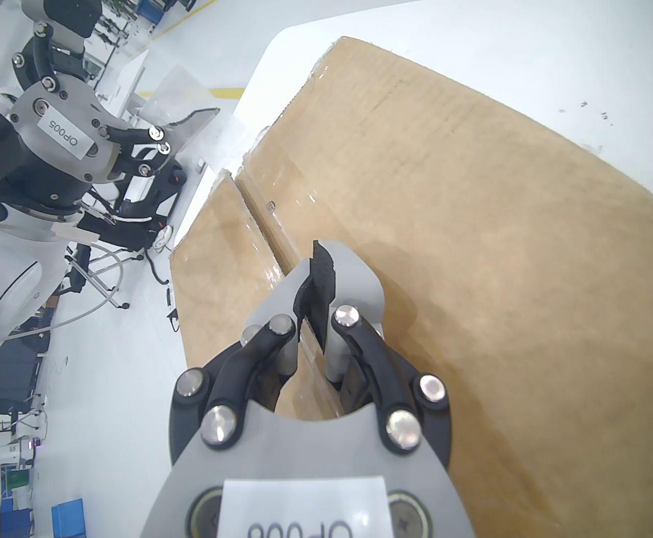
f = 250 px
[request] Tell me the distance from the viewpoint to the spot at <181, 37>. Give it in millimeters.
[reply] 3233 mm.
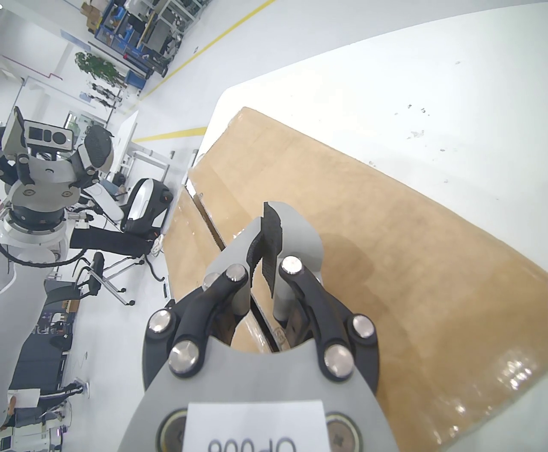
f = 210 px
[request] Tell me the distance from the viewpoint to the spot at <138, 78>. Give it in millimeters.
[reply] 5290 mm.
